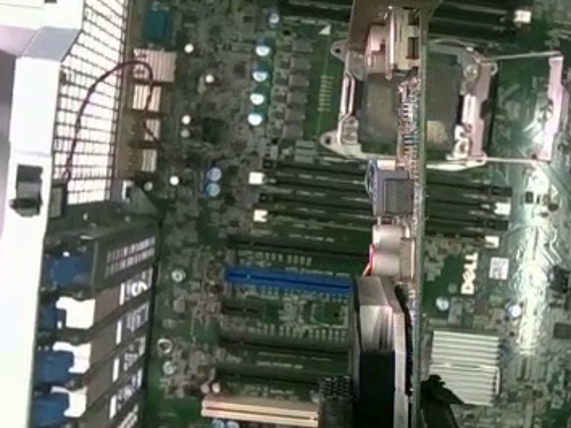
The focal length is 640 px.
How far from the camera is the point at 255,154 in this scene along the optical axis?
15.42 inches

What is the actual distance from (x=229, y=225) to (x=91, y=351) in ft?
0.391

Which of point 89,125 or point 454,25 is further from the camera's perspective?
point 454,25

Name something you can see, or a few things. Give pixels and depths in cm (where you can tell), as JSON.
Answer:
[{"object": "gpu", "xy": [389, 215]}, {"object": "motherboard", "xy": [534, 247], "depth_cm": 38.3}]

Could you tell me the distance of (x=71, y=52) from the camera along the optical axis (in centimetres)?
28.0

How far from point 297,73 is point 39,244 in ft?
0.637

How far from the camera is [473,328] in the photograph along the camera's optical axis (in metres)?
0.389

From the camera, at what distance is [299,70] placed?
38.6cm

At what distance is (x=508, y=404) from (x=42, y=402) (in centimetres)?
27.0

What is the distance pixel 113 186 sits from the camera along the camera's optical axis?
364 mm

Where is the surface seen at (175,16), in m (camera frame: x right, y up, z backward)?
(-0.066, 0.119, -0.391)

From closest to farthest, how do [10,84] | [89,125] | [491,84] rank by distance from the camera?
[89,125], [491,84], [10,84]

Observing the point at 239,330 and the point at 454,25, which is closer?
the point at 454,25

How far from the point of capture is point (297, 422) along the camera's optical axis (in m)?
0.390

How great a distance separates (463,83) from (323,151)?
0.095 m

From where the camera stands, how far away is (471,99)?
1.230ft

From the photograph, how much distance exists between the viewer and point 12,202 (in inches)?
9.70

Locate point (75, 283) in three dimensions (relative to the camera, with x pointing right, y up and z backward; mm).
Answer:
(-91, -30, -290)
